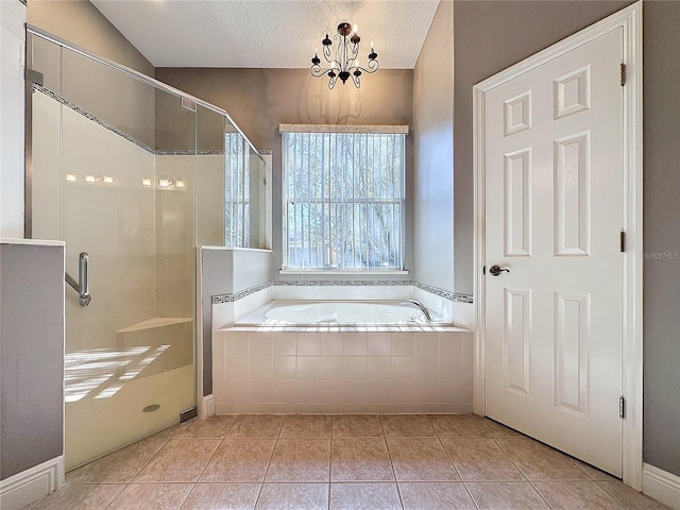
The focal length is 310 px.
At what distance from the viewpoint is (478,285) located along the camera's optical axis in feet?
5.96

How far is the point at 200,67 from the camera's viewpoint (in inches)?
113

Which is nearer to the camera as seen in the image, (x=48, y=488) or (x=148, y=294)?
(x=48, y=488)

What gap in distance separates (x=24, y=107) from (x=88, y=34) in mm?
1284

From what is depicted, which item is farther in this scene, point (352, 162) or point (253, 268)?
point (352, 162)

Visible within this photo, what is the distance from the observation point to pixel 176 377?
5.77 ft

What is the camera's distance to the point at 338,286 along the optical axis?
2.93 meters

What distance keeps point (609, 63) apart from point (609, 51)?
5 centimetres

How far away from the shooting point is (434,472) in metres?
1.34

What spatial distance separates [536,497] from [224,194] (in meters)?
2.27

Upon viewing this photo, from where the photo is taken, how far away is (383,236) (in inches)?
116

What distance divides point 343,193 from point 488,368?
1.89m

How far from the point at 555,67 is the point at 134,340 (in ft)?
8.57

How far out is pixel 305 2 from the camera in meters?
2.16

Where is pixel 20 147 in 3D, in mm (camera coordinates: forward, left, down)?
(1290, 1348, -455)

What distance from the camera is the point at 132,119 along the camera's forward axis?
6.43ft

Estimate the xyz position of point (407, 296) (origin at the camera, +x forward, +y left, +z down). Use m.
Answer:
(2.93, -0.65, 0.40)

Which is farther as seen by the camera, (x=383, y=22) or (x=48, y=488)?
(x=383, y=22)

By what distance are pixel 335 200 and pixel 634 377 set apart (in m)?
2.33

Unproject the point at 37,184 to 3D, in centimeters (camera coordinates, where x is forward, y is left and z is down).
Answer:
(138, 137, -32)

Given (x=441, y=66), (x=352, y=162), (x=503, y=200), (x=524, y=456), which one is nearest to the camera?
(x=524, y=456)

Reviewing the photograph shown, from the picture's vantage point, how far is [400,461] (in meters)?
1.41

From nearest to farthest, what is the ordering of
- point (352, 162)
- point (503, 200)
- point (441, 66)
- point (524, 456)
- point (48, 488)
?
point (48, 488), point (524, 456), point (503, 200), point (441, 66), point (352, 162)
